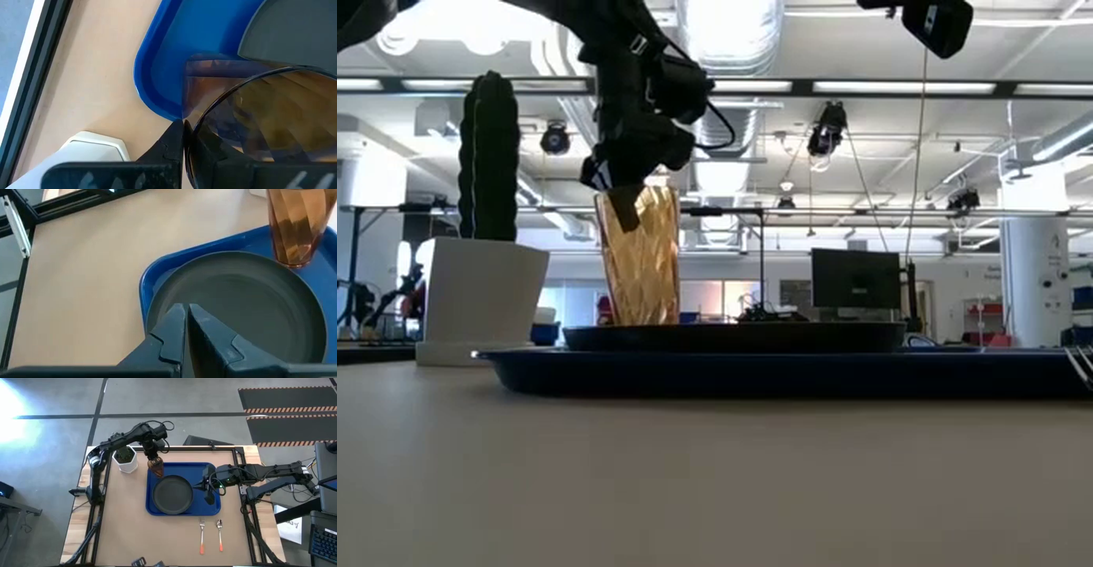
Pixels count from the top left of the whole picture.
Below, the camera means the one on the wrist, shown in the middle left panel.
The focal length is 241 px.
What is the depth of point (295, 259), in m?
0.379
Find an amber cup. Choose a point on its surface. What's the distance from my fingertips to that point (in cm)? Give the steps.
Where the fingertips would meet: pixel (191, 318), depth ≈ 10.9 cm
Amber cup: pixel (300, 207), depth ≈ 29.6 cm
Forward = object depth - fingertip depth = 29.6 - 10.9 = 18.7 cm
Right of the fingertips ≈ 15.3 cm
Down from the fingertips ≈ -10.6 cm
Total distance = √(forward² + right² + down²) = √(18.7² + 15.3² + (-10.6)²) = 26.4 cm
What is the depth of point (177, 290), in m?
0.420
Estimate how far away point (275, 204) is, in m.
0.316
